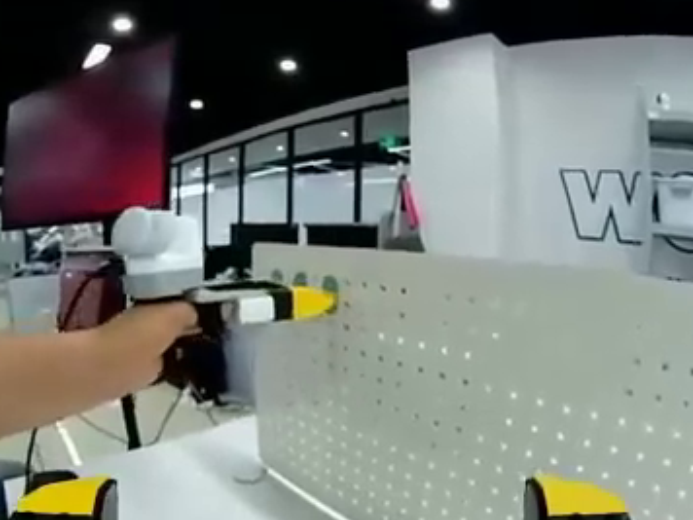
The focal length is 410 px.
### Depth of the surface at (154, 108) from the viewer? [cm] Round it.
66 cm

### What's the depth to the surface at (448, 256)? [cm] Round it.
37 cm

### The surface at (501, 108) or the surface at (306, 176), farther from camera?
the surface at (306, 176)

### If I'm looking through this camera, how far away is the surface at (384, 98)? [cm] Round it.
390 cm

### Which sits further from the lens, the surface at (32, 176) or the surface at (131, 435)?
the surface at (131, 435)

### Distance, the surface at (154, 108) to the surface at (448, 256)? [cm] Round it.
59 cm

